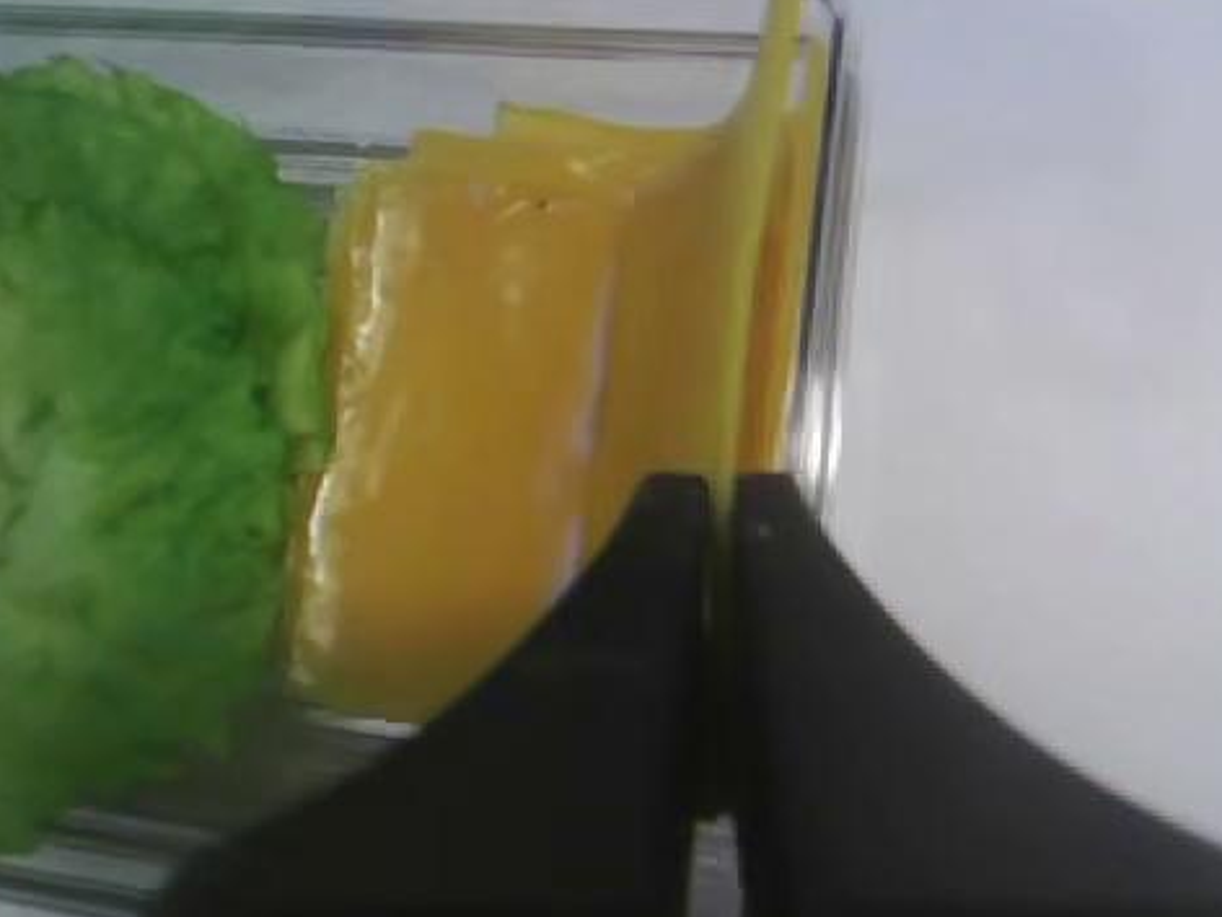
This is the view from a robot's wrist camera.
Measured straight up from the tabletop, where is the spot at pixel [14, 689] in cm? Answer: 5.2 cm
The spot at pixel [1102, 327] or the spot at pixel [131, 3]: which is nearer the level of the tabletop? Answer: The spot at pixel [1102, 327]
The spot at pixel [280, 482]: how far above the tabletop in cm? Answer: 3.8 cm
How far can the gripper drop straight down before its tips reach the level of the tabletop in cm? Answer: 10.1 cm
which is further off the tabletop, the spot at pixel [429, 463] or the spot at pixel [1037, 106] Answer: The spot at pixel [429, 463]
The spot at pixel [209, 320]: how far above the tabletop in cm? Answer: 3.7 cm
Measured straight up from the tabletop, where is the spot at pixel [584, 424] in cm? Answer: 4.1 cm
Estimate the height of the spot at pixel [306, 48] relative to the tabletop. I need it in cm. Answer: 3.3 cm
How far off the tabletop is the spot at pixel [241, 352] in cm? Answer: 3.7 cm
